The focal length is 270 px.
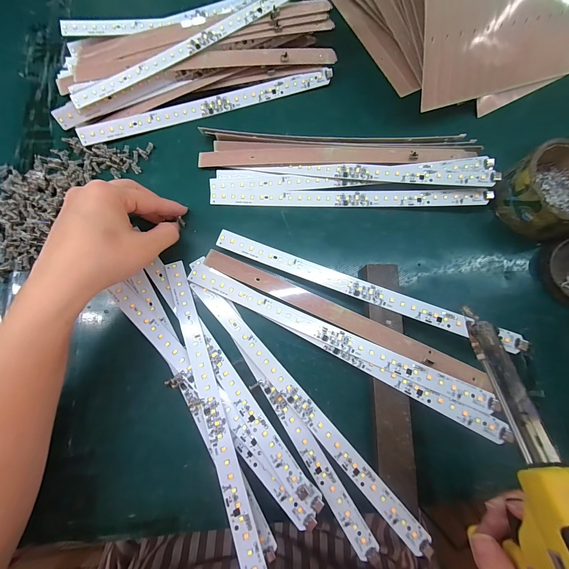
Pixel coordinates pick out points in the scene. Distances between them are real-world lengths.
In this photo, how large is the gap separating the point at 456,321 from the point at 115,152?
1.238 ft

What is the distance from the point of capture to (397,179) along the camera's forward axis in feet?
0.915

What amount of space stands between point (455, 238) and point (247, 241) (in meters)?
0.213

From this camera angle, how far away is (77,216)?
196 millimetres

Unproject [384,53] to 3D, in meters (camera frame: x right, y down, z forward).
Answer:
(0.120, -0.277, 0.327)

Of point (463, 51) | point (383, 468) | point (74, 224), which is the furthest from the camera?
point (463, 51)

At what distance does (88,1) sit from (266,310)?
452 mm

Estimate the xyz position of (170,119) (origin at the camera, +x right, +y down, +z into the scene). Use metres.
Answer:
(-0.125, -0.182, 0.300)

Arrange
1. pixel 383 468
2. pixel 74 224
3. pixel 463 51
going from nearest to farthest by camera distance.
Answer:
pixel 74 224 → pixel 383 468 → pixel 463 51

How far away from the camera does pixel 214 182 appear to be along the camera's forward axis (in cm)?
28.6

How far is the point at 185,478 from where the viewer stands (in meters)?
0.229

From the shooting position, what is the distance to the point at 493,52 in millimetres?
281

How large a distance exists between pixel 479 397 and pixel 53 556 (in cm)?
96.2

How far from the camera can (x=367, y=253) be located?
0.909 feet

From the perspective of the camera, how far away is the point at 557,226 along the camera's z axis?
0.251 metres

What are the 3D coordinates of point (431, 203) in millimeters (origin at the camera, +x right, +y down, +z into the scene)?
(151, -83, 281)

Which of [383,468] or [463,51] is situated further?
[463,51]

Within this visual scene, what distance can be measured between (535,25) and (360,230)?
0.277 m

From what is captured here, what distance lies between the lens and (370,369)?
0.239 m

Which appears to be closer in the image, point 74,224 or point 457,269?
point 74,224

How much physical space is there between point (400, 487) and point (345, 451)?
0.050 meters

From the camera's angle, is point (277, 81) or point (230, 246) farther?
point (277, 81)

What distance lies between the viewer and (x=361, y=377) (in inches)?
9.87
